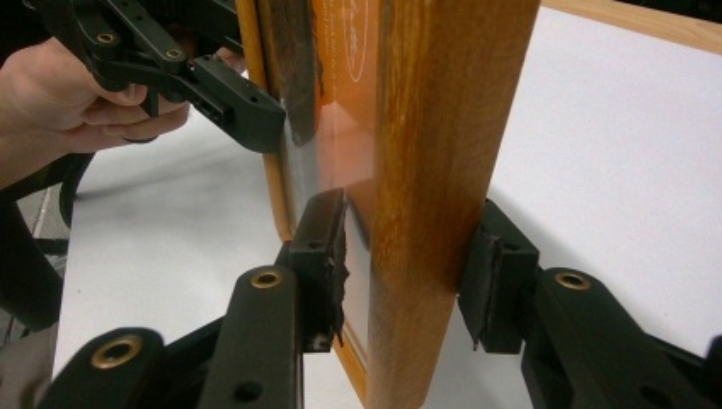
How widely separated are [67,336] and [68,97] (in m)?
0.139

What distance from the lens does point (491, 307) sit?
0.247ft

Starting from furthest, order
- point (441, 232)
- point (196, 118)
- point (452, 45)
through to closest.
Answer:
point (196, 118)
point (441, 232)
point (452, 45)

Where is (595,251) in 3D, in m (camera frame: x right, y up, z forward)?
(0.123, -0.025, 0.193)

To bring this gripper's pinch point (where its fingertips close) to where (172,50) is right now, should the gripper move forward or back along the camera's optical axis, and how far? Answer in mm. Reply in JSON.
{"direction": "forward", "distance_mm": 29}

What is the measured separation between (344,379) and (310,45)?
146 mm

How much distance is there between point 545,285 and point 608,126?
0.243 meters

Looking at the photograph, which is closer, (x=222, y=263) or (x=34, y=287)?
(x=222, y=263)

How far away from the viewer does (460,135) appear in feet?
0.209

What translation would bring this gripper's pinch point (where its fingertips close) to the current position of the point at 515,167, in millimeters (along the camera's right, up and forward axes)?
(94, 31, 133)

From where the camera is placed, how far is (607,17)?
0.396 m

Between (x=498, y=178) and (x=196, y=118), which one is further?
(x=196, y=118)

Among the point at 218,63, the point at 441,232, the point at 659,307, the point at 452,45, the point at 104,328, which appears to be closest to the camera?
the point at 452,45

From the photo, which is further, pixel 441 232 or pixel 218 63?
pixel 218 63

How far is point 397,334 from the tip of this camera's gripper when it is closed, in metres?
0.035

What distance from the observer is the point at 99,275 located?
0.249 m

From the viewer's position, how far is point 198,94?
0.143 meters

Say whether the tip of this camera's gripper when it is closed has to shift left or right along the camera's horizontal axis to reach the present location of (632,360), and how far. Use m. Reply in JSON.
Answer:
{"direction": "right", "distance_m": 0.028}

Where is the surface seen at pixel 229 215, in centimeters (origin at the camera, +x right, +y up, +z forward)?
(-9.5, -0.8, 26.9)

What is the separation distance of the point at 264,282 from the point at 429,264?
3.4 cm

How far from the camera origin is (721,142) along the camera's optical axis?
8.92 inches

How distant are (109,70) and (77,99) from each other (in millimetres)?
73

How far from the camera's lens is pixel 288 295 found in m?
0.064

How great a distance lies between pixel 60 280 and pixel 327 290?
0.510m

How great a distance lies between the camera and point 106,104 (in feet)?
0.657

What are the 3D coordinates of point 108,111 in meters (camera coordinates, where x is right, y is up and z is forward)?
(-0.139, 0.051, 0.203)

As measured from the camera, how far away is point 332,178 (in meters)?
0.099
